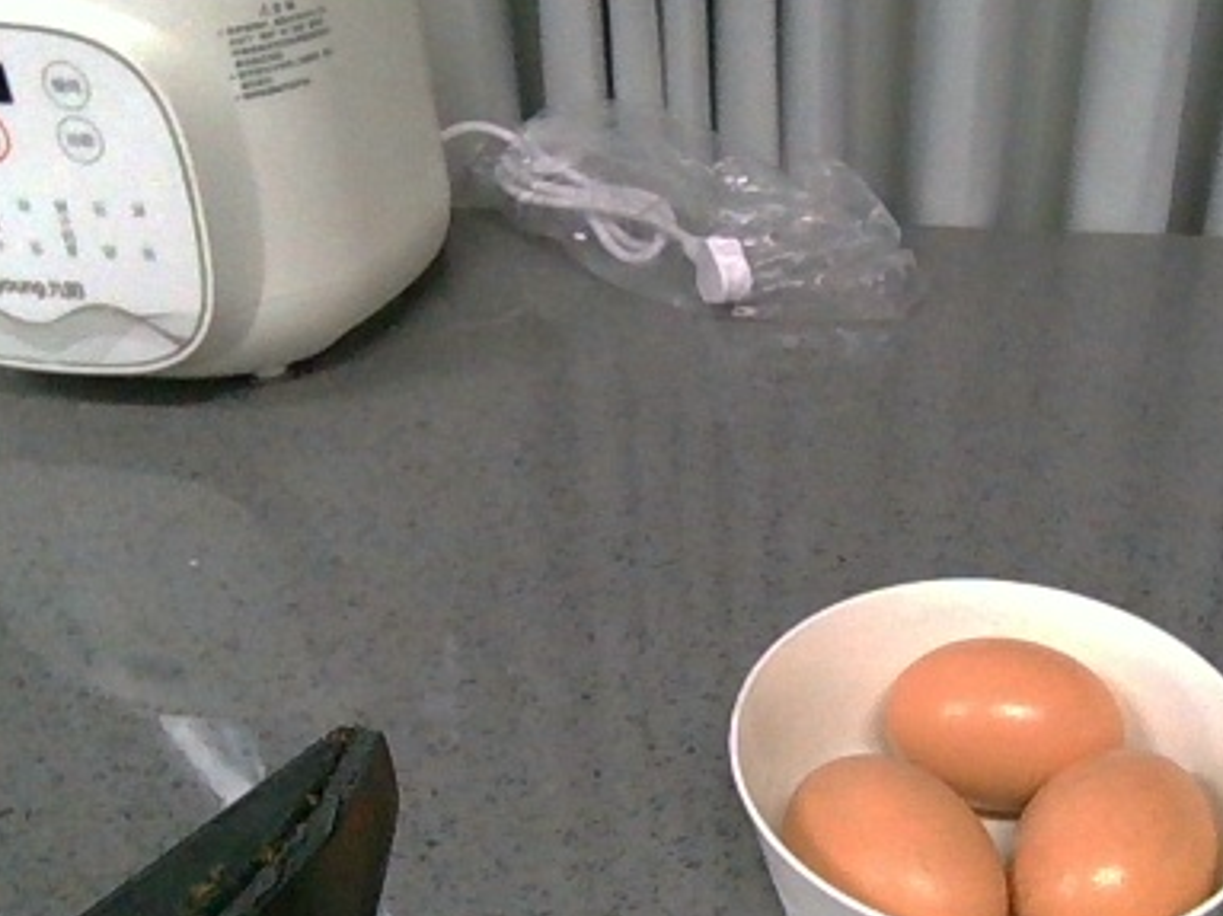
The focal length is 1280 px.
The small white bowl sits 308 mm from the camera.
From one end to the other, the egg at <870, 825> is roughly 50 mm.
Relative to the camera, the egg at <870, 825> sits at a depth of 266 mm.
